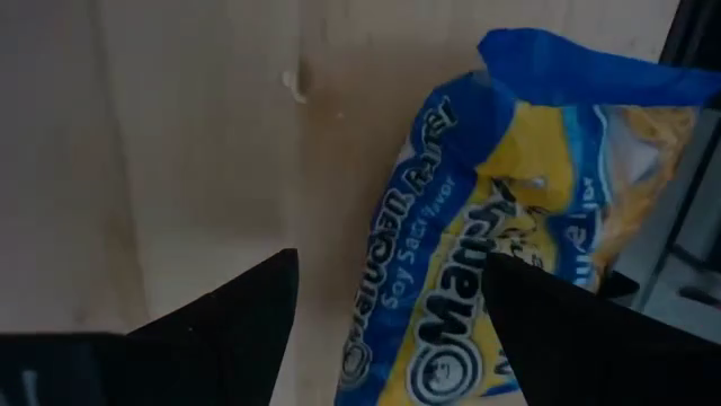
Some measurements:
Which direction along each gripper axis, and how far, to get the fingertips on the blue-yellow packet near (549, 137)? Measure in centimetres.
4.0 to the right, then 4.0 up, then 0.1 forward
